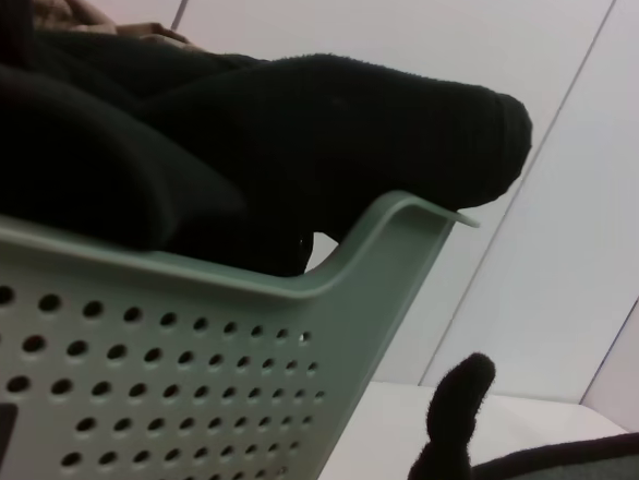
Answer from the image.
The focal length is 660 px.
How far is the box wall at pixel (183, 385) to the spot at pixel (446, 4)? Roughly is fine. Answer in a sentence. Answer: A straight line from the box wall at pixel (183, 385) to the spot at pixel (446, 4) would be 16 inches long.
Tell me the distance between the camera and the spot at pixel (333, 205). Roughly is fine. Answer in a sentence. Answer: The spot at pixel (333, 205) has a depth from the camera of 8 inches.
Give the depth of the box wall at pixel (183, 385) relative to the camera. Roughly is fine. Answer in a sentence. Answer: The camera is separated from the box wall at pixel (183, 385) by 7 inches.
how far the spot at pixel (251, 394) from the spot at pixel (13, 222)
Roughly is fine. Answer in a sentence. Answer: The distance from the spot at pixel (251, 394) to the spot at pixel (13, 222) is 4 inches.
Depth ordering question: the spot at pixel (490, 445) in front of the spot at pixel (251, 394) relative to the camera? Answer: No
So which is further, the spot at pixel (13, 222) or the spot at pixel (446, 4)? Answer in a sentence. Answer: Of the spot at pixel (13, 222) and the spot at pixel (446, 4), the more remote from the camera is the spot at pixel (446, 4).
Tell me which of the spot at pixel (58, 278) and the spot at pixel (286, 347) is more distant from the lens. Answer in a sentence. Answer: Comparing how far the spot at pixel (58, 278) and the spot at pixel (286, 347) are from the camera, the farther is the spot at pixel (286, 347).
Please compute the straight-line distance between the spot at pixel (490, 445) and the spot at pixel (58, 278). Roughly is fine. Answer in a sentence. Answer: Taking depth into account, the spot at pixel (490, 445) and the spot at pixel (58, 278) are 24 inches apart.
